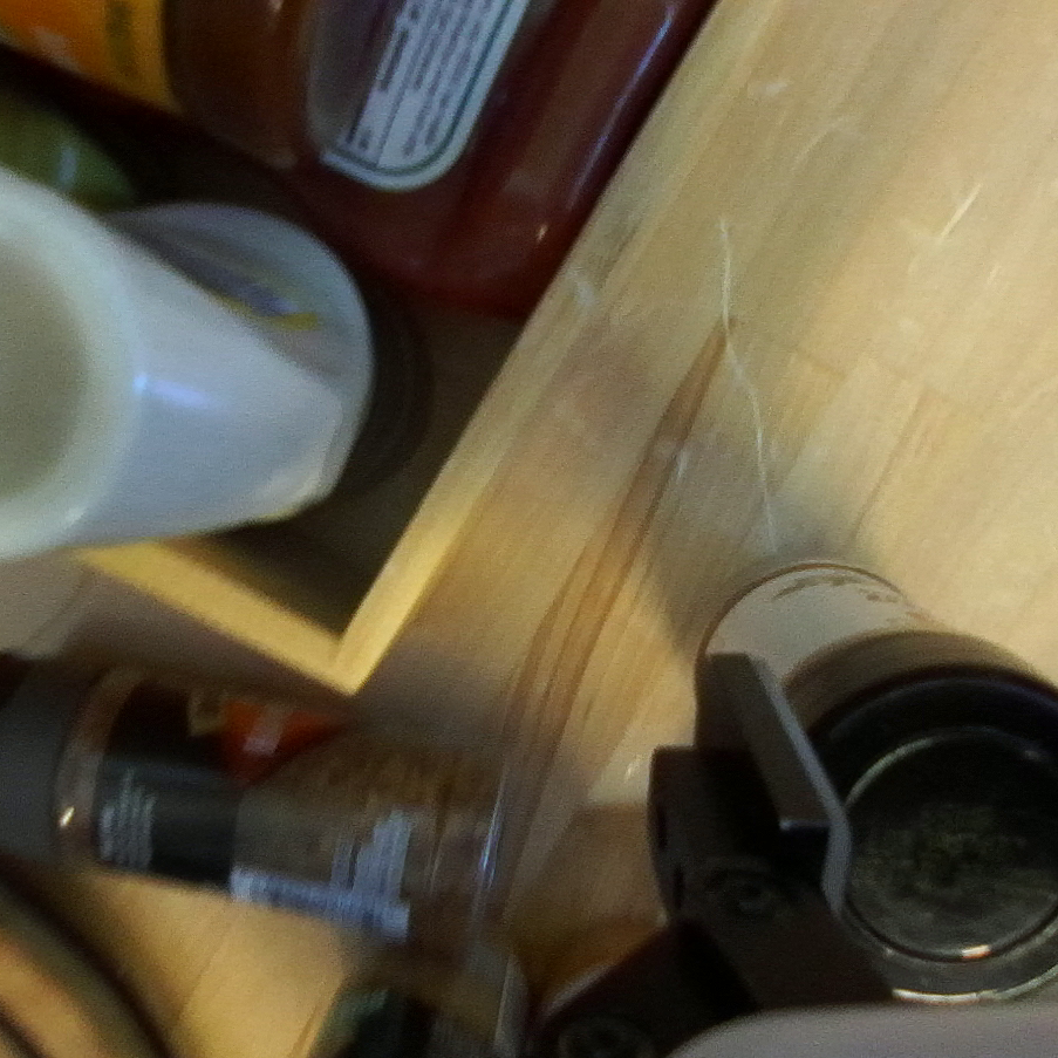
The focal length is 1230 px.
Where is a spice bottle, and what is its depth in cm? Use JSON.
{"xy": [129, 771], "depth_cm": 24.5}
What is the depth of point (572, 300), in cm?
19.0
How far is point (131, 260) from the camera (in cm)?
12.0
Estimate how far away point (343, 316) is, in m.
0.19
